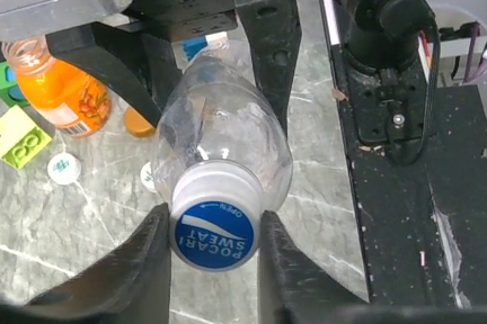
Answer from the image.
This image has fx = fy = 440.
If the photo were cut along a vertical line running between the cap seen at (215, 213) and the yellow-green block seen at (23, 137), which piece would hold the yellow-green block seen at (23, 137), the left or right one?
left
Of the statements the yellow-green block seen at (23, 137) is nearer or the cap seen at (215, 213) is nearer, regarding closeness to the lens, which one is an error?
the yellow-green block is nearer
If a line-scan sensor read this frame column by column starting from the left edge, which would it capture first, the cap seen at (215, 213) or the orange bottle seen at (65, 95)?
the orange bottle
With y growing downward, would a filter keeping objects whose y is smaller than the y of the cap seen at (215, 213) keep the yellow-green block seen at (23, 137)?
yes
